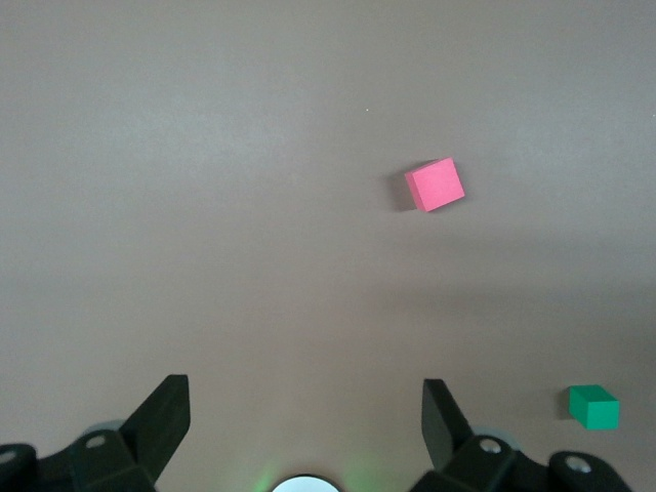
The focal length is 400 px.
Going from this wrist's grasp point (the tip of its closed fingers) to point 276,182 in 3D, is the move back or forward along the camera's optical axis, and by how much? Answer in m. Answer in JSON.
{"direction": "forward", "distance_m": 0.453}

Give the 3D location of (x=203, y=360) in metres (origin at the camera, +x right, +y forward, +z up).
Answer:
(-0.216, 0.669, -0.186)

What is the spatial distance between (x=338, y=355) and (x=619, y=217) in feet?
1.645

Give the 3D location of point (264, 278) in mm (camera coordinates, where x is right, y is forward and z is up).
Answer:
(-107, 643, -45)

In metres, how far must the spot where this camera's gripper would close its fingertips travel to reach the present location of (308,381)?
0.536

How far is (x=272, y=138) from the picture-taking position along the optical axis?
605 mm

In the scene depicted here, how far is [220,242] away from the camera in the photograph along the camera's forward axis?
63.4 centimetres

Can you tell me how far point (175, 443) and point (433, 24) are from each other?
0.625 metres

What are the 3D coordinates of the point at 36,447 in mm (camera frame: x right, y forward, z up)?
(-522, 698, -349)

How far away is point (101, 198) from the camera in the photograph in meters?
0.622

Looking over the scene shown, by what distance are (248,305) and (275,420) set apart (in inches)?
8.32

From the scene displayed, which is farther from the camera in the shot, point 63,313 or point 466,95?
point 63,313

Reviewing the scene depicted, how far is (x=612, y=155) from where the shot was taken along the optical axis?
23.92 inches

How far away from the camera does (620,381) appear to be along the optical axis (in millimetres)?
672

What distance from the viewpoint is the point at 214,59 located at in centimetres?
58.6

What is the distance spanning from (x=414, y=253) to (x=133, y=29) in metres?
0.541

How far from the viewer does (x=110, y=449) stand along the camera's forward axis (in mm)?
101

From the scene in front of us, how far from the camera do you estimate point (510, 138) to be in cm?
60.4

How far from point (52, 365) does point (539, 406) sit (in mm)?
839

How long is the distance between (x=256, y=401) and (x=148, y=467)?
593 millimetres

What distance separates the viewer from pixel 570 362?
0.666 m

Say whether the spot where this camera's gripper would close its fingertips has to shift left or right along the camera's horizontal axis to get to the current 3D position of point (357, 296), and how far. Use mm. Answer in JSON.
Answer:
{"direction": "right", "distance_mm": 53}

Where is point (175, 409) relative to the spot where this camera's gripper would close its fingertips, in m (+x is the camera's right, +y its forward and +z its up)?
(-0.044, -0.026, 0.007)

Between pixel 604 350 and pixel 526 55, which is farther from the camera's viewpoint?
pixel 604 350
